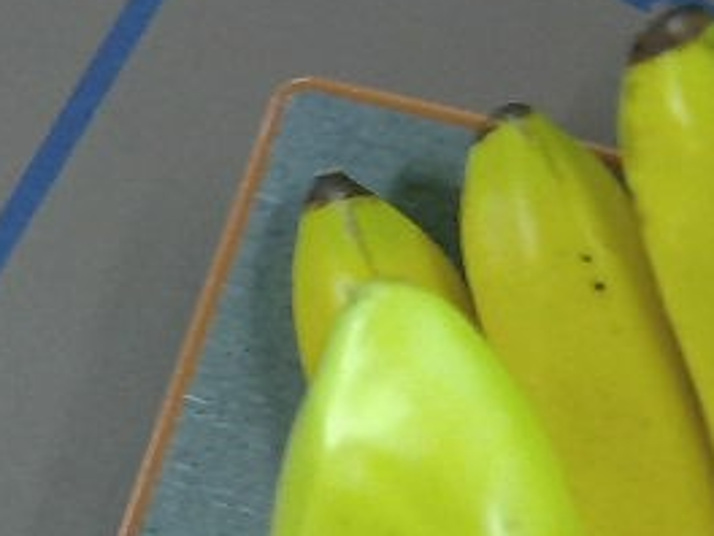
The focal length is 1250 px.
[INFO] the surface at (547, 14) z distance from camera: 34.1 cm
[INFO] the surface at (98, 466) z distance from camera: 36.1 cm
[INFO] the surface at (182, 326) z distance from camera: 35.9 cm
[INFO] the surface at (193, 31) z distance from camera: 37.1 cm
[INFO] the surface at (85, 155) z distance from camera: 37.6 cm
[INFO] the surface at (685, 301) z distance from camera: 23.8 cm
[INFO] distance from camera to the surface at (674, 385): 24.3 cm
